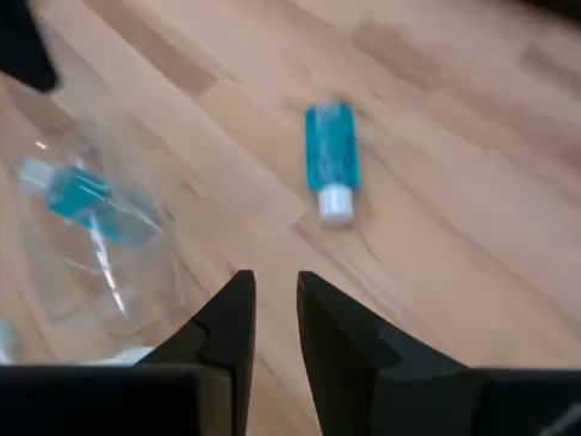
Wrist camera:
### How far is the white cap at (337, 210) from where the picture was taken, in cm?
approx. 26.0 centimetres

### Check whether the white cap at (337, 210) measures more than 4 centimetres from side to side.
no

